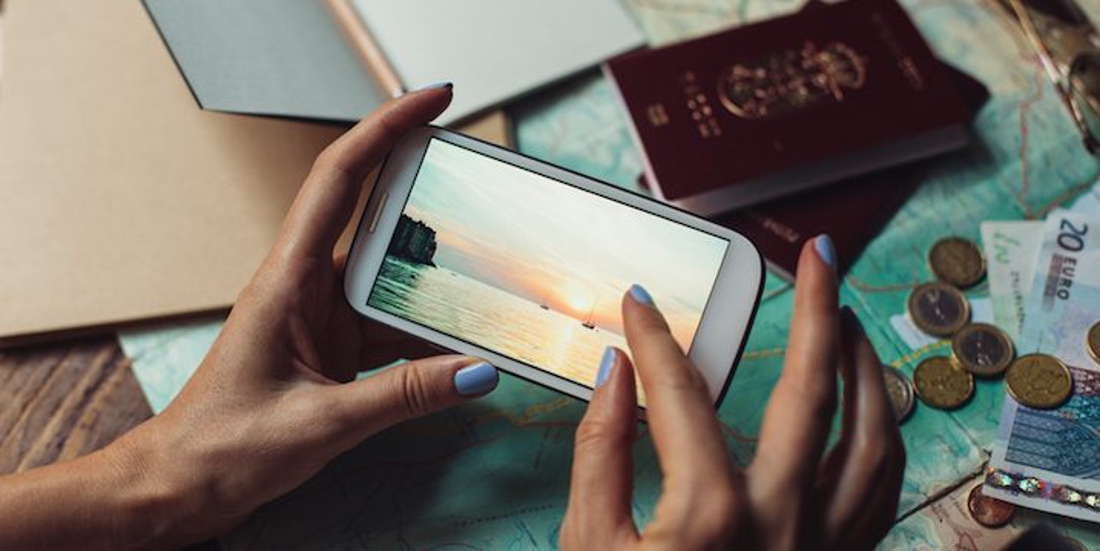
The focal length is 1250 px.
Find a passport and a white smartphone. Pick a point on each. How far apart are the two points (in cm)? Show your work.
Passport: at (836, 204), depth ~ 44.5 cm
White smartphone: at (540, 264), depth ~ 38.6 cm
Difference across the image ~ 10.7 cm
Depth difference = 44.5 - 38.6 = 5.9 cm
Distance = sqrt(difference across the image**2 + depth difference**2) = sqrt(10.7**2 + 5.9**2) = 12.2 cm
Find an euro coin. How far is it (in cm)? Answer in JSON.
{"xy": [1039, 381], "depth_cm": 41.6}
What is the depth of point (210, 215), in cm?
43.9
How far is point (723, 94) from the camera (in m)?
0.454
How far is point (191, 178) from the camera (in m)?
0.444
